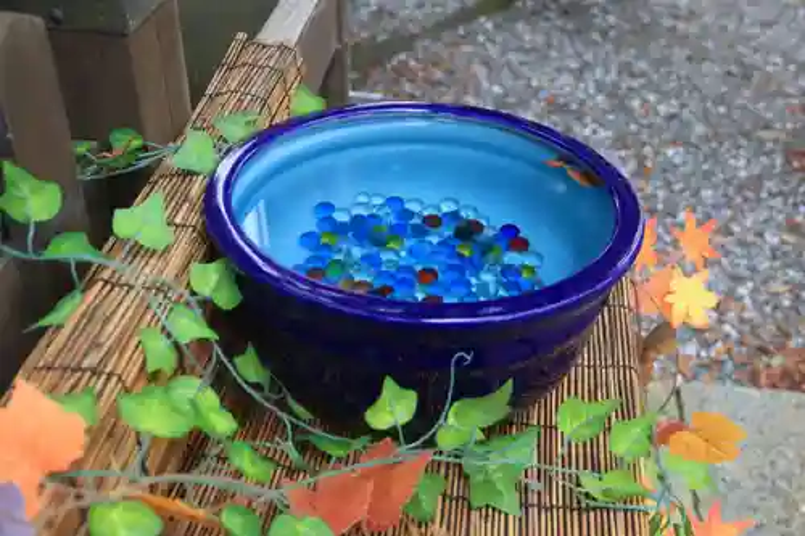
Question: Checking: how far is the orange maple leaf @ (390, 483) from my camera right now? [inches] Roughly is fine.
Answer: 48 in

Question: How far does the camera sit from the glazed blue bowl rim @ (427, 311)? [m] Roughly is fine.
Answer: 1.23 m

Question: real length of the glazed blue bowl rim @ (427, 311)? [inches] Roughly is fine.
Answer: 15 in

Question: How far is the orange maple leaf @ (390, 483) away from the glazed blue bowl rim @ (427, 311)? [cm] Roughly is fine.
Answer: 15 cm

